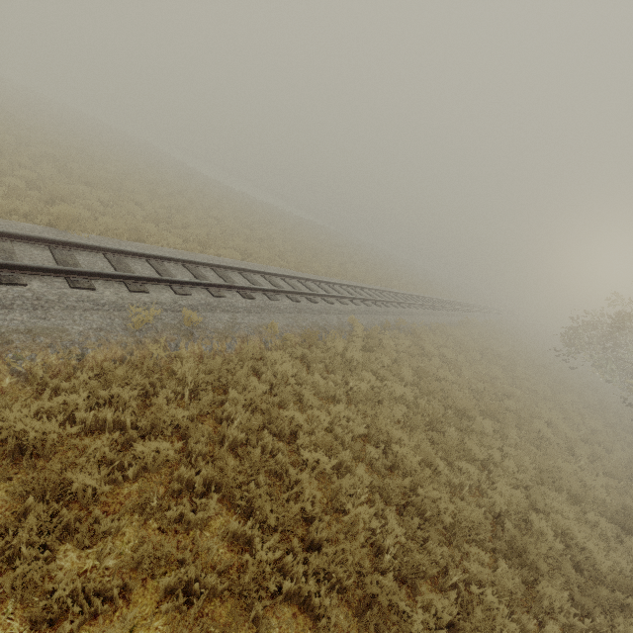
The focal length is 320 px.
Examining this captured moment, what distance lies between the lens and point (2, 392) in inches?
178

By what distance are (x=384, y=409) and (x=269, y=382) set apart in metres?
2.99

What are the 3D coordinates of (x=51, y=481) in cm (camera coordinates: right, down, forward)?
(-297, 185, 356)

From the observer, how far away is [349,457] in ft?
19.3

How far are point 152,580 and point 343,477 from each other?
3.31 m

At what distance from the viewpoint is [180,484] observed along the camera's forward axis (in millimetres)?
4480

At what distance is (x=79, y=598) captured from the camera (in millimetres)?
2943

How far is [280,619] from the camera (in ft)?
12.0

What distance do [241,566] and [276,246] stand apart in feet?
59.3

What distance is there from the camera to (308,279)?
14.6m

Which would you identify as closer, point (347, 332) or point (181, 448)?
point (181, 448)

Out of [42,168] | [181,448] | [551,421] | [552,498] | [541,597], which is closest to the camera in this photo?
[181,448]

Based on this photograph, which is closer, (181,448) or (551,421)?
(181,448)

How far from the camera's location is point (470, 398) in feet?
37.8

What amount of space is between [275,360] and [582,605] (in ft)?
24.6

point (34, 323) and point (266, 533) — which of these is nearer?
point (266, 533)

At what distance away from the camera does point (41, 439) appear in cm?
403

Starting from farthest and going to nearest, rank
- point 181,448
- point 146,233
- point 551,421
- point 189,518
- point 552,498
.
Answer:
point 551,421, point 146,233, point 552,498, point 181,448, point 189,518

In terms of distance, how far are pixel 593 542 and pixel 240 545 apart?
296 inches

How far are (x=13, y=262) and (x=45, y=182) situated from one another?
893 cm

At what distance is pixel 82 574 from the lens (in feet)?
10.7

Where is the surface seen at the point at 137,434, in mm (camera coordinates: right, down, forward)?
(-2664, 1764, 4723)
